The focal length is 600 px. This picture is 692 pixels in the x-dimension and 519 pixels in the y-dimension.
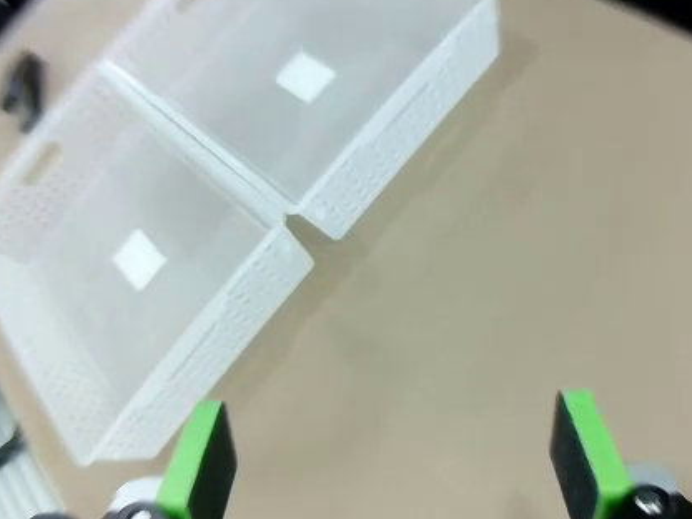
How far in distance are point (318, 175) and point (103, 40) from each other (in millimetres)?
388

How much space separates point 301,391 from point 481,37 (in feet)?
0.90

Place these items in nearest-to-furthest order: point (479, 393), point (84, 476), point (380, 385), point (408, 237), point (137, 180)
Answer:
point (479, 393), point (380, 385), point (408, 237), point (84, 476), point (137, 180)

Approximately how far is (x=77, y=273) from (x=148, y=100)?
6.89 inches

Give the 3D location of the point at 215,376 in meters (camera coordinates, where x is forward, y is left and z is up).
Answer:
(0.419, 0.093, -0.084)

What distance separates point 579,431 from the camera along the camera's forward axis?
113mm

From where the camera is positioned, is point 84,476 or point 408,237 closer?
point 408,237

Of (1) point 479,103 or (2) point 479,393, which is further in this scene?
(1) point 479,103

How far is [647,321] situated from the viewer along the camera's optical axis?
329 millimetres

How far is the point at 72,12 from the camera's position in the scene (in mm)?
718

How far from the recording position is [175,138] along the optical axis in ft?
1.61

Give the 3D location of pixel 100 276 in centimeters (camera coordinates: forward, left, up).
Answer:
(50.6, 21.7, -1.6)

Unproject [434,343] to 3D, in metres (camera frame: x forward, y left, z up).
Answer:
(0.377, -0.056, -0.053)

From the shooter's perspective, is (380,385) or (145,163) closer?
(380,385)

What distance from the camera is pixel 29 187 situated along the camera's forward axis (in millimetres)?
513

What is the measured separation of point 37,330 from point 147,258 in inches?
4.50

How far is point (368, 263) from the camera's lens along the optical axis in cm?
41.4

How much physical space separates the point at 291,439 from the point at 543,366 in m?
0.17

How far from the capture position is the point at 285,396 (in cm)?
40.1

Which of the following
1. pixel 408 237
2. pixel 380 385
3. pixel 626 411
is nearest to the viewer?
pixel 626 411

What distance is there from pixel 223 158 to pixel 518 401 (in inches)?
9.76

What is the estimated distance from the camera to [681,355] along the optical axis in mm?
314

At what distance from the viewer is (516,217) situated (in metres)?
0.39
